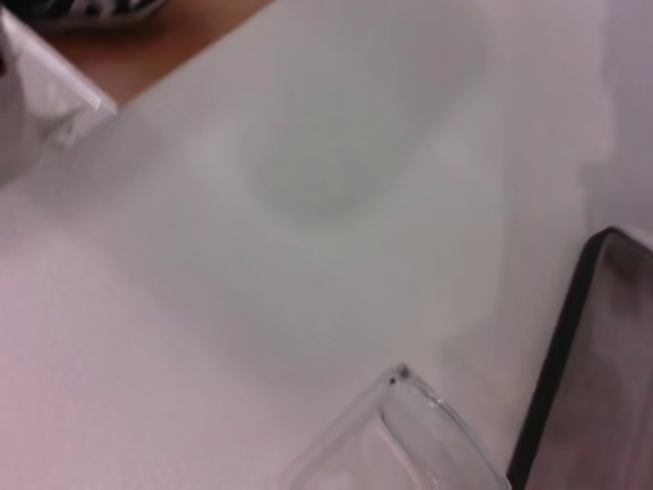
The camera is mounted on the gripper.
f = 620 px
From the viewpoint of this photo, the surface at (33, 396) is 8.9 inches away.
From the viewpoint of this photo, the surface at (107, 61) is 35.7 inches away.
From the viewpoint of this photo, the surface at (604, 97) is 14.7 inches away.
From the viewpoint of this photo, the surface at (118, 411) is 9.1 inches away.
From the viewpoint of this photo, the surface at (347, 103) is 12.3 inches away.
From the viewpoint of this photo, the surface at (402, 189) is 12.0 inches away.
